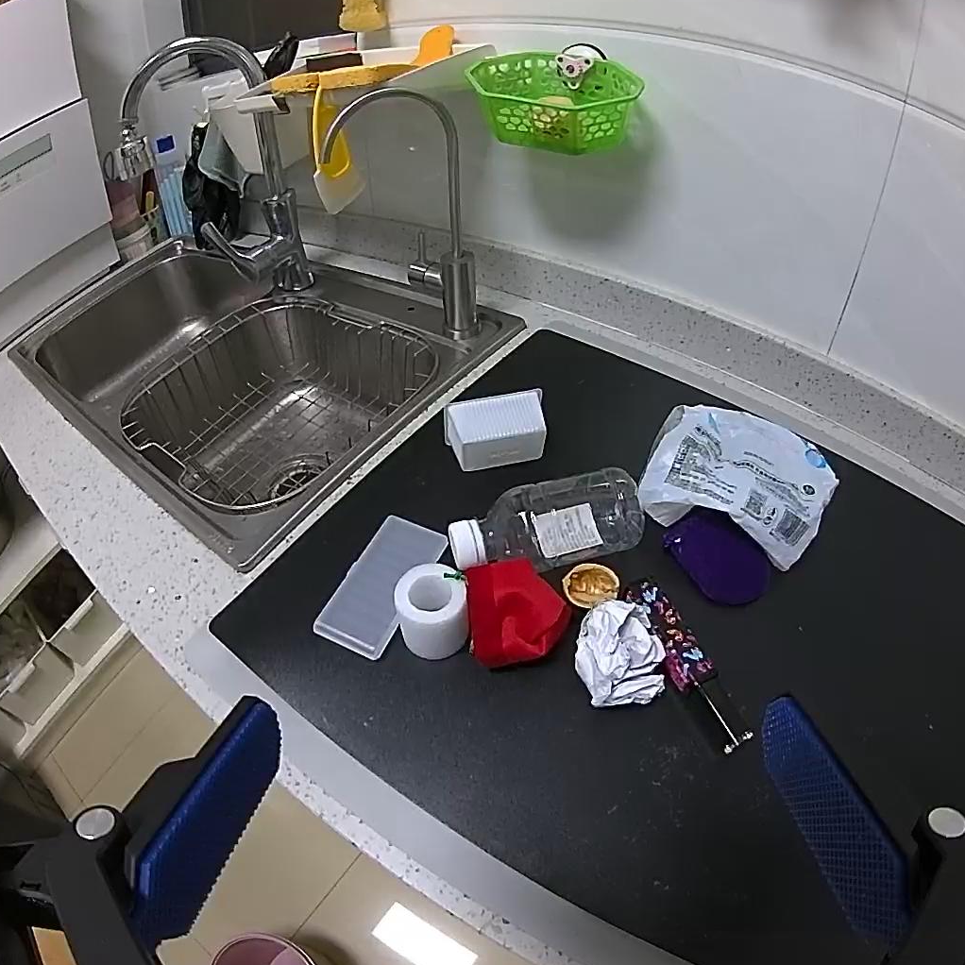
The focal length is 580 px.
Operator: If I crop a thin strip at a time from the left side, which of the purple pouch seen at <714, 550> or the red pouch seen at <519, 614> stays in the picture longer? Format: JSON
Robot: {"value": "the purple pouch"}
Operator: If the purple pouch seen at <714, 550> is the target, which direction of camera turn would worsen the aim, left or right? Format: JSON
Robot: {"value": "left"}
